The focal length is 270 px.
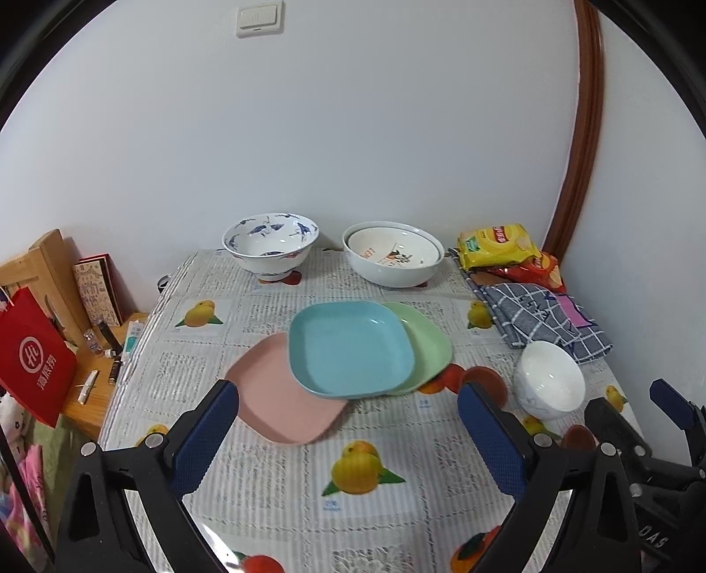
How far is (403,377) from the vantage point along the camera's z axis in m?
0.285

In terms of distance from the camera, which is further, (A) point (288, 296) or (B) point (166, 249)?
(B) point (166, 249)

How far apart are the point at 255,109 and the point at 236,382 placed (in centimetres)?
48.9

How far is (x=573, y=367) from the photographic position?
0.296 m

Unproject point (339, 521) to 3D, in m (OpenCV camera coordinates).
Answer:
(-0.009, 0.210, 0.205)

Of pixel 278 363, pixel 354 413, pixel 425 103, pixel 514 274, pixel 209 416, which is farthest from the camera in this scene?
pixel 514 274

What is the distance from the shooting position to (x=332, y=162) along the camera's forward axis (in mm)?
493

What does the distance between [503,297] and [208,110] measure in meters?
0.664

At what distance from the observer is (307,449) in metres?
0.266

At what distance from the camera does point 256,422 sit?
0.279m

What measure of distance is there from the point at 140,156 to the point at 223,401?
63.8 centimetres

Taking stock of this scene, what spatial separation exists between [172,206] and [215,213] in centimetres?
11.6

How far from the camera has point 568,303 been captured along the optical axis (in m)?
0.437

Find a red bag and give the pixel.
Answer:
(31, 357)

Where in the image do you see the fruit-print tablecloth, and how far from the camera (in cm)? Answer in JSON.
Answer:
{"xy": [362, 507], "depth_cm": 21.8}

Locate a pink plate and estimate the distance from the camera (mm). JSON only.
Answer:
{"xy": [283, 406], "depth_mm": 302}

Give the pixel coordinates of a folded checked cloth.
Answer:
(547,318)

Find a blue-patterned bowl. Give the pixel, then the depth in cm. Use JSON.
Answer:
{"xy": [270, 247], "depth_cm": 53.8}

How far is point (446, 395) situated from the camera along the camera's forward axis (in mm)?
329

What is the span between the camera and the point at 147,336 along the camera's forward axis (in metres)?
0.358

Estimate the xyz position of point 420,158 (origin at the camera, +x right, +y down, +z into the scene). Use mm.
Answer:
(152, -316, 498)

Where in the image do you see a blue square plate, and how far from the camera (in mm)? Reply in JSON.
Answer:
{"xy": [351, 348], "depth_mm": 334}

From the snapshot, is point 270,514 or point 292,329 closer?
point 270,514
